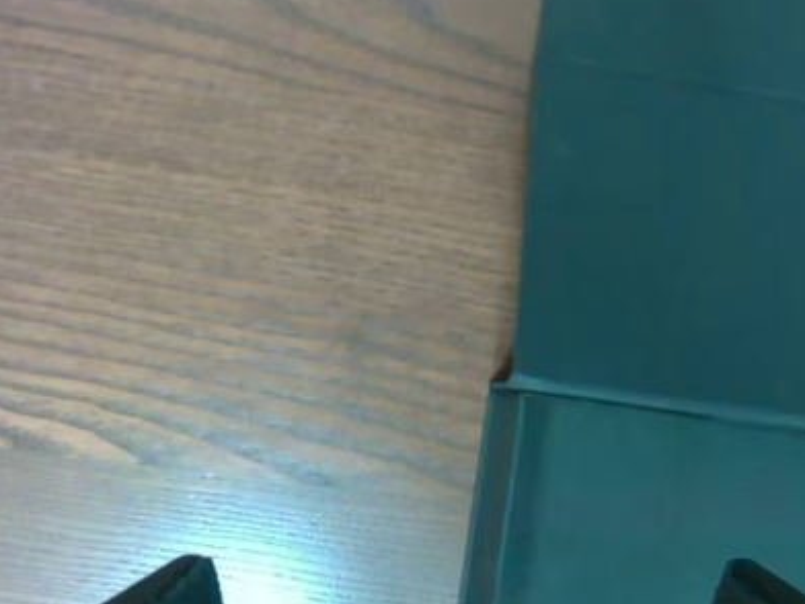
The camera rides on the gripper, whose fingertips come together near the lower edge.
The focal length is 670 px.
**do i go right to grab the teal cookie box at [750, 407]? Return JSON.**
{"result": true}

